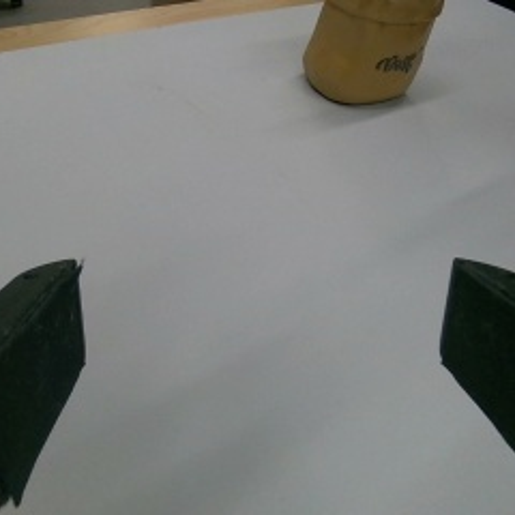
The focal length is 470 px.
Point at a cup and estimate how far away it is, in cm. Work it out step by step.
Pixel: (368, 52)
Opposite edges: (305, 52), (423, 52)
Apparent size = 423 - 305 = 118 px
True size ≈ 8.2 cm
Distance = focal length * true size / apparent size = 470 * 8.2 / 118 = 32.7 cm
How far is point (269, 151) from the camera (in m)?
0.295
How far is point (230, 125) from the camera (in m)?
0.312
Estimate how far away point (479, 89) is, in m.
0.379
